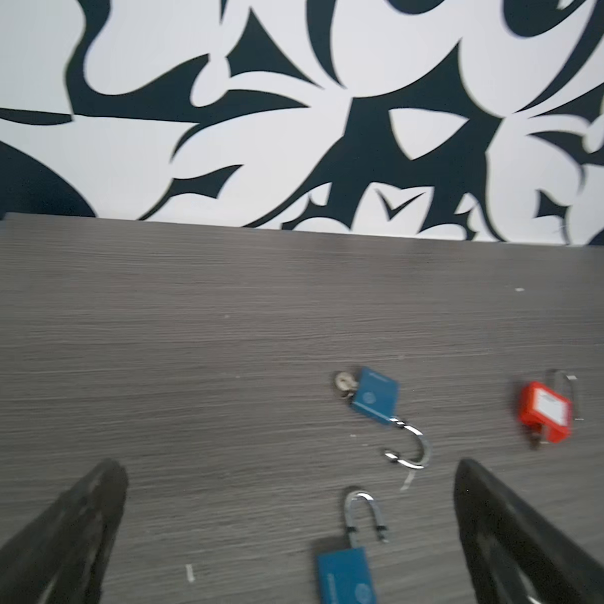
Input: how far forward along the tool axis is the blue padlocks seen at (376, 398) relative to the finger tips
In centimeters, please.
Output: 18.7 cm
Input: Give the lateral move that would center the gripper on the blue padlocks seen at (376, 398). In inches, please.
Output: right: 3.7 in
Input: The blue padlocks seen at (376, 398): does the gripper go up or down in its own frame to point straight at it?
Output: down
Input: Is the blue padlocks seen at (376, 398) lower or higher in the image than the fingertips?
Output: higher
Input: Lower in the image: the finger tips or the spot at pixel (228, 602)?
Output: the spot at pixel (228, 602)
